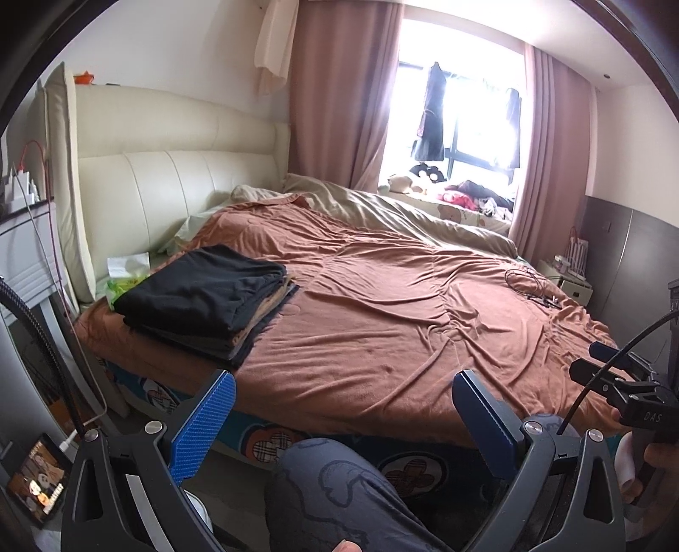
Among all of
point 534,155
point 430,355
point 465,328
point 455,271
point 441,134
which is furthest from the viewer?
point 441,134

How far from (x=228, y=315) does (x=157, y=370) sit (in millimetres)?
214

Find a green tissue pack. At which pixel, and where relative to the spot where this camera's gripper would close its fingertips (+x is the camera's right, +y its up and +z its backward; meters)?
[127,276], offset (-0.521, 0.077, -0.344)

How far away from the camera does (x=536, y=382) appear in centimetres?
42.1

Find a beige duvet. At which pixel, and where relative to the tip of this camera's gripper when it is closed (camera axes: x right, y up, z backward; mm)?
(403, 217), offset (353, 469, -1269)

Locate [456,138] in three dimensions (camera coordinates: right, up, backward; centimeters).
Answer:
(105.3, 142.7, -190.2)

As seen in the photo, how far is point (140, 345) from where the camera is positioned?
38.0 cm

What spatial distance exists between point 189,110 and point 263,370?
1.091 meters

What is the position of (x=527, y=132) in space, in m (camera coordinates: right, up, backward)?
(1.498, 1.296, -1.378)

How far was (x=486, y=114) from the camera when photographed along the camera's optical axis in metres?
1.716

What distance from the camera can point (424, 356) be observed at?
0.488 meters

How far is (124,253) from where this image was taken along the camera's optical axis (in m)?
0.582

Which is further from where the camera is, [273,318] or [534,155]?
[534,155]

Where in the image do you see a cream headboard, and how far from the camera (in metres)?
[170,187], 0.735 metres

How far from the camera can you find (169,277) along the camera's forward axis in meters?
0.435

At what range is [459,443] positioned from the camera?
357mm

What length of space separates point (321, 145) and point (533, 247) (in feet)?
6.009

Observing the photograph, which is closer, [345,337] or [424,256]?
[345,337]

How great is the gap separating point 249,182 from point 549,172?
2.170m

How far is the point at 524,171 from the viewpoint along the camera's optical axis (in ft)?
4.904
